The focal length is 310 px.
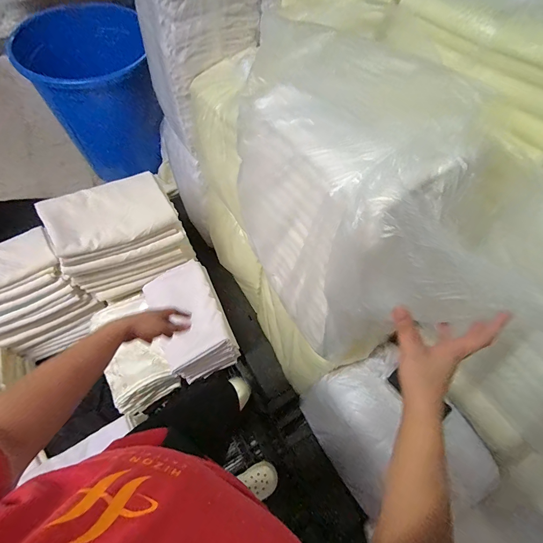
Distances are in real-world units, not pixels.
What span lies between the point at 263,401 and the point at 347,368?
0.55 m

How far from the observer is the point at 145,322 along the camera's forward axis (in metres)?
0.53

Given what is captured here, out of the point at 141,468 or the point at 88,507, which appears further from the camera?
the point at 141,468

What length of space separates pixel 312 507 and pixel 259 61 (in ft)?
4.46

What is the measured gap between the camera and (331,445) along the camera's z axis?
1.11m

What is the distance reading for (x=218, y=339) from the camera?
1219 mm

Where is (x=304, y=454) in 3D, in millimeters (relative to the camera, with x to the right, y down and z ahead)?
(128, 709, 1212)

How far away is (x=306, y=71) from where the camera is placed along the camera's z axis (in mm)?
580

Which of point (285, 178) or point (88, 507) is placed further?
point (285, 178)

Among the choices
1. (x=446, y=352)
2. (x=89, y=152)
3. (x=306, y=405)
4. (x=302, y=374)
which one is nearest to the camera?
(x=446, y=352)

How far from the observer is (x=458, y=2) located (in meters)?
0.53

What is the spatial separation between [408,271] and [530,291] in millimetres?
140

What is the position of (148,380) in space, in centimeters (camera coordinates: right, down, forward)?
(-45.7, 40.7, 116.4)

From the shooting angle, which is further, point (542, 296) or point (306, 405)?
point (306, 405)

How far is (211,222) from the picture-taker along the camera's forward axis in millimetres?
1322

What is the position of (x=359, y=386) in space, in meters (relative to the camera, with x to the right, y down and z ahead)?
(0.260, 0.339, 0.924)

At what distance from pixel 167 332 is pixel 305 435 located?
92.7cm

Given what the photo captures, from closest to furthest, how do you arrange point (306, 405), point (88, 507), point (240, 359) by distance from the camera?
point (88, 507) < point (306, 405) < point (240, 359)

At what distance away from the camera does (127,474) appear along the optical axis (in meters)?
0.22

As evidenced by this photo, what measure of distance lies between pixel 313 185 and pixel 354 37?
235 mm

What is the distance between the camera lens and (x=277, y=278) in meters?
0.86

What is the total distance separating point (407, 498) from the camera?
12.83 inches

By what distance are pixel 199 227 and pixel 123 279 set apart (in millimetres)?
424
